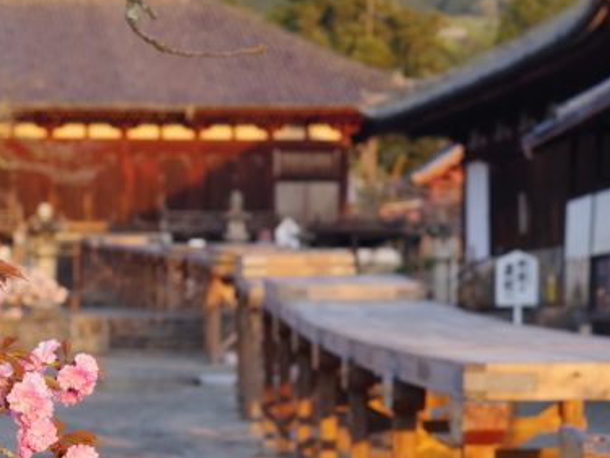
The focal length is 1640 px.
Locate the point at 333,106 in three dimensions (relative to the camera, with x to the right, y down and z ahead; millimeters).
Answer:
(662, -2862, 38178)

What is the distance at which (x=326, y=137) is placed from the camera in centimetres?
3954

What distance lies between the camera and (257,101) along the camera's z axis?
38.3 m

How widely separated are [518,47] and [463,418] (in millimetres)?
20800

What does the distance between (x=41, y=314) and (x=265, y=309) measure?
12353mm

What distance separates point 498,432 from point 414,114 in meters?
24.9

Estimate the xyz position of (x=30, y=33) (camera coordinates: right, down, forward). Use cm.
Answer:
(-729, -518, 4323)

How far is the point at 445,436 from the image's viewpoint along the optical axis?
890 centimetres

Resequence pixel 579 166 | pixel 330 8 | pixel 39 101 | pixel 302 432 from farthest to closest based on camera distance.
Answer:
pixel 330 8 > pixel 39 101 > pixel 579 166 > pixel 302 432

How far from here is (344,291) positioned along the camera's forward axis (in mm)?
10523

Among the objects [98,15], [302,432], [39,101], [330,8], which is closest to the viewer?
[302,432]

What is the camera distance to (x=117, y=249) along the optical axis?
31.3m

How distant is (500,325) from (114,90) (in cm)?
3163

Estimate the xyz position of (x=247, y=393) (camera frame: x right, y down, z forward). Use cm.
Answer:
(-56, 161, 1610)

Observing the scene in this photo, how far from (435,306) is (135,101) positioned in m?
28.8

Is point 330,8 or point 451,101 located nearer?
point 451,101

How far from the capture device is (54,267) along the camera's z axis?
33264 millimetres

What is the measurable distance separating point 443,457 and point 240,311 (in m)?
9.04

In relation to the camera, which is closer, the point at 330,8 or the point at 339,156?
the point at 339,156

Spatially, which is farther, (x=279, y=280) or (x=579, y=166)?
(x=579, y=166)

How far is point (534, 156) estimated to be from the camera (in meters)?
26.5

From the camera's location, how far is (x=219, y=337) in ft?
80.4

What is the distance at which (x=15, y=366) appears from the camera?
3.13 meters
